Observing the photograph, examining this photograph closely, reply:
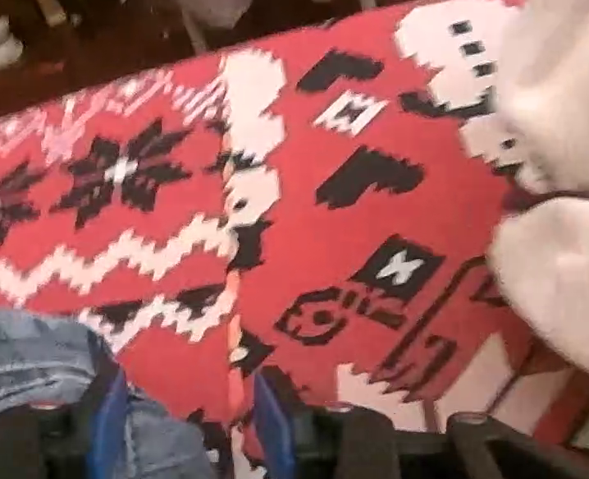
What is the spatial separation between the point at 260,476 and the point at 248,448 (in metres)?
0.011

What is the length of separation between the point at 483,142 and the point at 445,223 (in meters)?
0.044

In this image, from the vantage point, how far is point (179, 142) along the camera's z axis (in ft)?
0.933

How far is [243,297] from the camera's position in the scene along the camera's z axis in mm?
220

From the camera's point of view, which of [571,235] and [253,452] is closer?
[571,235]

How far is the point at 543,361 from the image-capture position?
178 mm

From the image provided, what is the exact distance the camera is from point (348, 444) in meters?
0.086

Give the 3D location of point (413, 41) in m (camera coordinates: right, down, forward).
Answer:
(0.061, -0.097, 0.288)

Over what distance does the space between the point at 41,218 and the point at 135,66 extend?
3.503 feet

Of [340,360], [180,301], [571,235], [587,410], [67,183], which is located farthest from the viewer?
[67,183]

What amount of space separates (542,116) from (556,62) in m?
0.014

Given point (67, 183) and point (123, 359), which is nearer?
point (123, 359)

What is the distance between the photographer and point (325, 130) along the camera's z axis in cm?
26.4

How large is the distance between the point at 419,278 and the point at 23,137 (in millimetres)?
242

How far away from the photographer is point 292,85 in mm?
289

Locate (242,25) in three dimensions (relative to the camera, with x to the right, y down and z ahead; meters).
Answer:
(-0.095, -0.424, 1.158)

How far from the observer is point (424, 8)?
0.302m

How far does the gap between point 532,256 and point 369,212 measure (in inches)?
3.41

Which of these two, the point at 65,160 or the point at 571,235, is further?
the point at 65,160

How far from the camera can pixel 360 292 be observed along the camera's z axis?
210 millimetres

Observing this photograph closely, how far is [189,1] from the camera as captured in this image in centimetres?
97.4

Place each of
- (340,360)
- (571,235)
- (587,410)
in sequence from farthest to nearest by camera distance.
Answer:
(340,360) > (587,410) > (571,235)

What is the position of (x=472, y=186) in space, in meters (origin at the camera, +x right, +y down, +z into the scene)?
(0.068, -0.020, 0.226)
